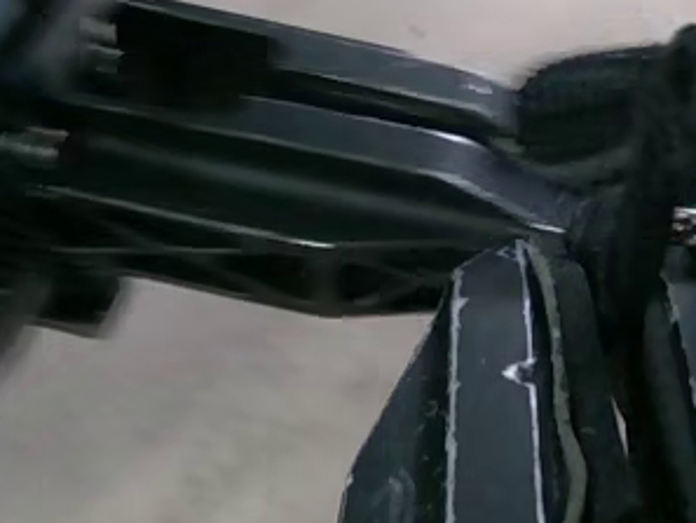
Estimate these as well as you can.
Q1. Identify whichever of the surface at (x=169, y=519) and the surface at (x=451, y=388) lies farther from the camera.
A1. The surface at (x=169, y=519).

Q2. How long would a straight line from the surface at (x=169, y=519) to the surface at (x=92, y=282) be? A rough figure will do.
A2. 88 mm.

Q3. If I'm looking through this camera, how far away is the surface at (x=261, y=439)? A rough figure will do.
A3. 197 mm.

Q4. Please tell me the depth of the surface at (x=432, y=148) as seen from the camera. A rough figure will do.
A4. 103 mm.

Q5. Distance from camera to the surface at (x=162, y=170): does it exceed 66 mm? Reply YES or NO.
A5. YES.

Q6. What distance separates the surface at (x=92, y=282) from the camera? A rough figure will do.
A6. 122 mm.

